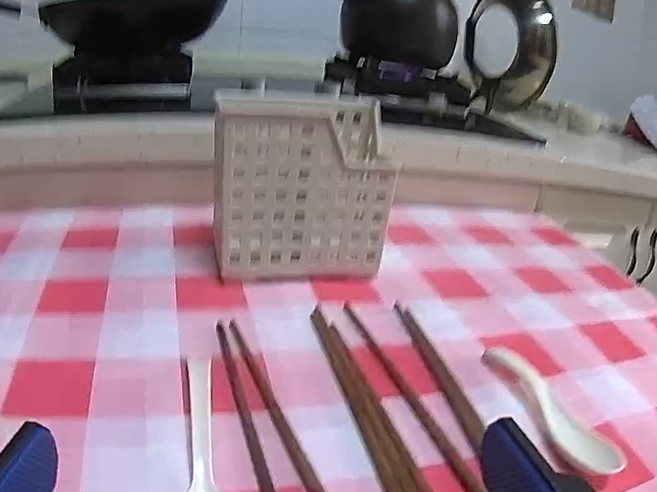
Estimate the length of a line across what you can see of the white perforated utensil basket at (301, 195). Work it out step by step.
True span: about 14.6 cm
Edges: (216, 186), (394, 188)
Span in pixels = sqrt((394 - 216)^2 + (188 - 186)^2) = 178 px
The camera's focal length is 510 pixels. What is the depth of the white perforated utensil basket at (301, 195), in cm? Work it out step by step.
Depth = focal length * true span / span in pixels = 510 * 14.6 / 178 = 41.8 cm
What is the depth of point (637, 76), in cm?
119.5
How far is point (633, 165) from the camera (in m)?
0.715
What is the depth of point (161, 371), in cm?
32.1
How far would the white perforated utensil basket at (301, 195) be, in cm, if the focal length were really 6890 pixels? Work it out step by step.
Depth = focal length * true span / span in pixels = 6890 * 14.6 / 178 = 565.1 cm
